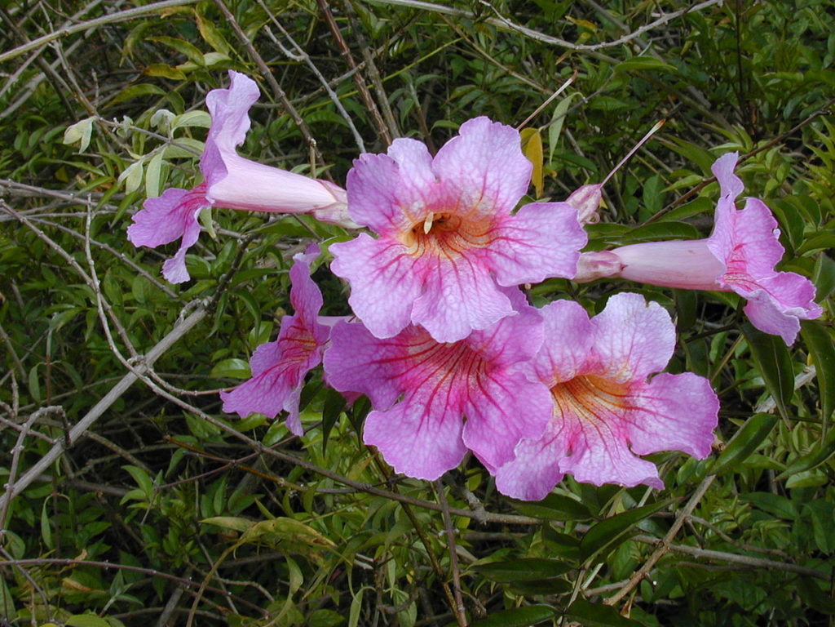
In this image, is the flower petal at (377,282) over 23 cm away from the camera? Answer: Yes.
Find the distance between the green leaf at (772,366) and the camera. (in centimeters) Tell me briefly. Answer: In this image, the depth of the green leaf at (772,366) is roughly 34.8 cm.
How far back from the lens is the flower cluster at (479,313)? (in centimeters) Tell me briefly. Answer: The distance from the camera to the flower cluster at (479,313) is 29.1 cm.
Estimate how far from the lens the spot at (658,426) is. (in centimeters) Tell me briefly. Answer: The depth of the spot at (658,426) is 32.2 cm.
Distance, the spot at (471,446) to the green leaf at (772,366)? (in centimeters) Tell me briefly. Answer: Going straight from the spot at (471,446) to the green leaf at (772,366) covers 10.3 cm.
